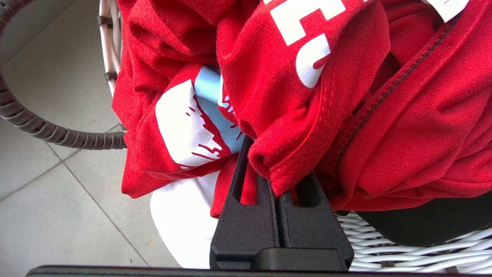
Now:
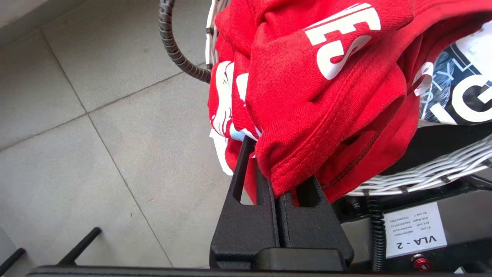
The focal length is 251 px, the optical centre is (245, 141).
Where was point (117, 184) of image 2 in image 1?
[109, 231]
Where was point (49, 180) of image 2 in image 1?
[41, 234]
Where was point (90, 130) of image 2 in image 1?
[69, 178]
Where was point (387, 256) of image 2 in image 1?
out of view
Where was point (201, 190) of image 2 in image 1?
hidden
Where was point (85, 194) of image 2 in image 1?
[79, 244]
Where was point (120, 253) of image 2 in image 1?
out of view
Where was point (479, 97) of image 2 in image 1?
out of view
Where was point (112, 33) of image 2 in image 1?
[68, 71]
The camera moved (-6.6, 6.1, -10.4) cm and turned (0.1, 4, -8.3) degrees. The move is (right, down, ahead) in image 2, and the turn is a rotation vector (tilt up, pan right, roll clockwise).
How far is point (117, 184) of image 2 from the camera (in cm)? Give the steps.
In image 1: (109, 231)
Lens distortion: small
With the camera's turn undone = (109, 231) rotated by (-0.1, -4, 8.3) degrees = (73, 213)
Parallax in x = 73 - 117 = -44 px
Pixels from centre = 73 - 245 = -172 px
Depth = (focal length · move right - pixels from centre · move ahead) / parallax = (251 · (-6.6) - (-172) · (-10.4)) / (-44) = (-1656.6 - 1788.8) / (-44) = -3445.4 / (-44) = 78.3 cm
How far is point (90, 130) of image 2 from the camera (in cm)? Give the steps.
In image 1: (69, 178)
Lens distortion: small
With the camera's turn undone = (69, 178) rotated by (-0.1, -4, 8.3) degrees = (38, 152)
Parallax in x = 38 - 90 = -52 px
Pixels from centre = 38 - 245 = -207 px
Depth = (focal length · move right - pixels from centre · move ahead) / parallax = (251 · (-6.6) - (-207) · (-10.4)) / (-52) = (-1656.6 - 2152.8) / (-52) = -3809.4 / (-52) = 73.3 cm
